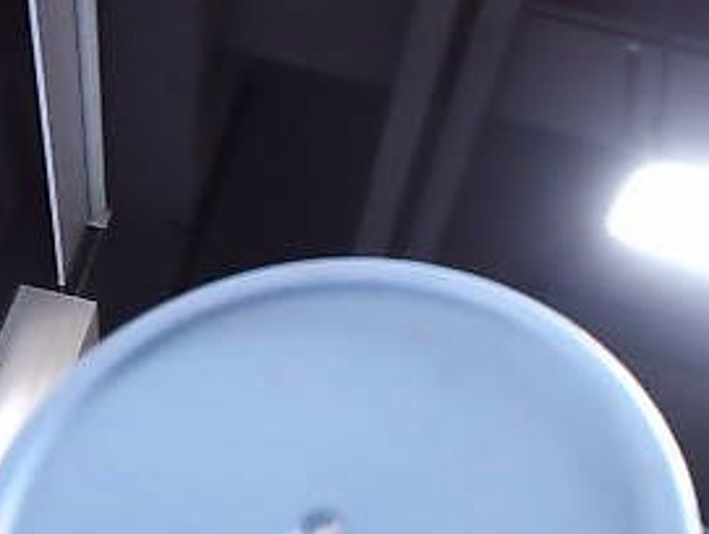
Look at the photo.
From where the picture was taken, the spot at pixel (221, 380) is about 103 millimetres away.
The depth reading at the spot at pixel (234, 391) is 102 millimetres.
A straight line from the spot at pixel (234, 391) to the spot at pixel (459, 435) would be 20 millimetres long.
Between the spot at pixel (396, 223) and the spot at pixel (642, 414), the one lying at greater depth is the spot at pixel (396, 223).
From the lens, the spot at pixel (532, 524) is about 91 millimetres away.
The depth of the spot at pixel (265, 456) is 97 millimetres.
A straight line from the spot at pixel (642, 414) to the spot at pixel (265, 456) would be 31 millimetres long.
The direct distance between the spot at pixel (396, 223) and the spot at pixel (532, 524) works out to 3305 millimetres.
